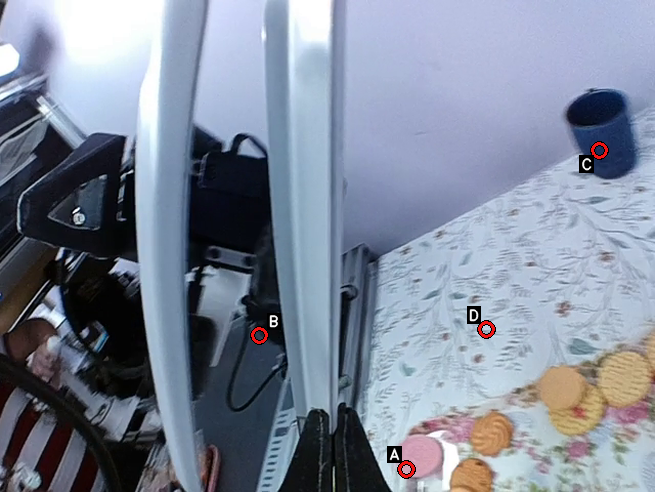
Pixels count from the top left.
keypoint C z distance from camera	31.6 centimetres
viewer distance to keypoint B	69.7 centimetres
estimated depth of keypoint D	34.9 centimetres
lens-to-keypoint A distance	27.2 centimetres
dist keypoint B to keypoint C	67.0 centimetres
